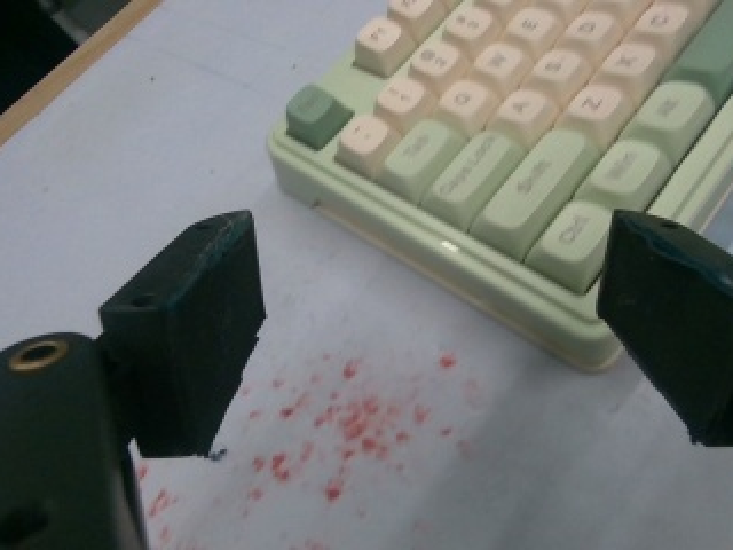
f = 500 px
Could you check if the spot at (248, 509) is closer to the camera than 100 millimeters? Reply YES or NO. Answer: NO
The spot at (399, 63) from the spot at (573, 67), distance? Answer: about 63 millimeters
Say how far the spot at (330, 299) is from the spot at (521, 134). Answer: about 84 millimeters
What is the distance between the camera and the spot at (507, 266)? Answer: about 132 millimeters
Depth reading at the spot at (399, 63)? Answer: about 182 millimeters
Order the spot at (330, 299) and the spot at (56, 223) by distance to the camera: which is closest? Answer: the spot at (330, 299)
